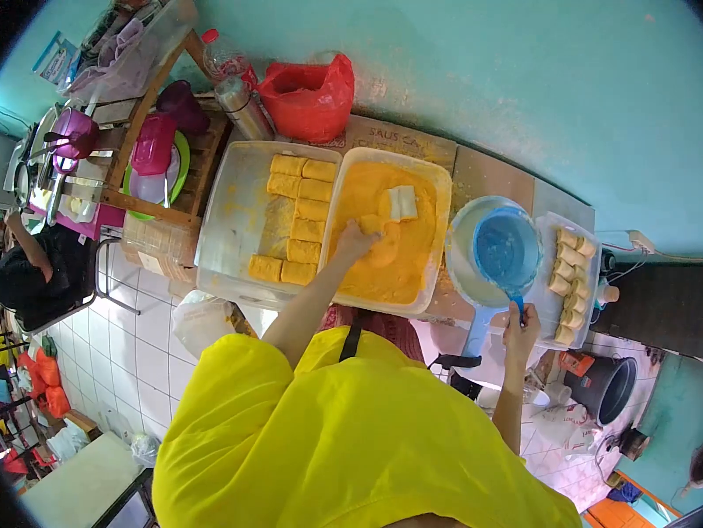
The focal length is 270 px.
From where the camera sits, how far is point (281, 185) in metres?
0.585

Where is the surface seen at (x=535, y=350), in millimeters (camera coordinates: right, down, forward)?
(671, 319, 787)

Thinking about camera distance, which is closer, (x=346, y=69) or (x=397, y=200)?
(x=346, y=69)

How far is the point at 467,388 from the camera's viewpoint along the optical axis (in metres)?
1.226

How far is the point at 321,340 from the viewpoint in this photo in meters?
0.539

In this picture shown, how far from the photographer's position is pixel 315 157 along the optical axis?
1.942 ft

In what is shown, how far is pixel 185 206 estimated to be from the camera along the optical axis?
0.549 meters

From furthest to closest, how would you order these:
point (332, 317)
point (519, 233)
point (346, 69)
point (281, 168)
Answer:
point (332, 317)
point (281, 168)
point (519, 233)
point (346, 69)

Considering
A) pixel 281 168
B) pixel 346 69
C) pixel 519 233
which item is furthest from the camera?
pixel 281 168

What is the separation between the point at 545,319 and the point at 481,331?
1.096ft

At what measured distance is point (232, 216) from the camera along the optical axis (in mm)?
612

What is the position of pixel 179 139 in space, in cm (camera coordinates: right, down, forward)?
(-44.0, -31.3, 53.0)

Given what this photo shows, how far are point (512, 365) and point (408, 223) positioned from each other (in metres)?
0.366

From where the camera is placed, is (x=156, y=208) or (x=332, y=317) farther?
(x=332, y=317)

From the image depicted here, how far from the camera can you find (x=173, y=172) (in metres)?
0.530

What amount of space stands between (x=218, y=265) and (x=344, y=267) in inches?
14.02

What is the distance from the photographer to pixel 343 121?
55.0 centimetres

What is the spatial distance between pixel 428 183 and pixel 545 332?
576 millimetres

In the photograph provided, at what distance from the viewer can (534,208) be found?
628mm

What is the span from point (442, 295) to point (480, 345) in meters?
0.157

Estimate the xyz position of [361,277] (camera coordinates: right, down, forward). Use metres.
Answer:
(0.020, 0.029, 0.563)

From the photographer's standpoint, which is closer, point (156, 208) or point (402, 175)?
point (156, 208)

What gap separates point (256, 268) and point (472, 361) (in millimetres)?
521
